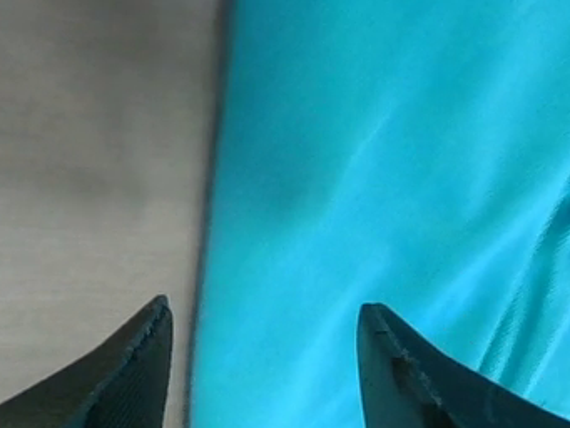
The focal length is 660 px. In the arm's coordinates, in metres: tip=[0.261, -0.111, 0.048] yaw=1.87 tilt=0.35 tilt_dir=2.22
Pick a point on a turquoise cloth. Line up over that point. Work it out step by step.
Turquoise cloth: at (522, 82)
Going straight down, the gripper lands at: (230, 220)
Gap right in the picture ≈ 0.079 m
Gap up in the picture ≈ 0.028 m
Picture right, in the arm's axes = (cos(yaw), sin(yaw)) = (cos(1.87), sin(1.87)) = (-0.295, 0.956)
Picture up, in the arm's axes = (-sin(yaw), cos(yaw)) = (-0.956, -0.295)
Move = gap right × picture right + gap up × picture up = 0.079 × (-0.295, 0.956) + 0.028 × (-0.956, -0.295) = (-0.050, 0.067) m
Goal = tip + move = (0.261, -0.111) + (-0.050, 0.067) = (0.211, -0.044) m
Length of the move = √((-0.050)² + 0.067²) = 0.084 m
Lined up to begin with (within 0.02 m)? 0.084 ≥ 0.02, so no
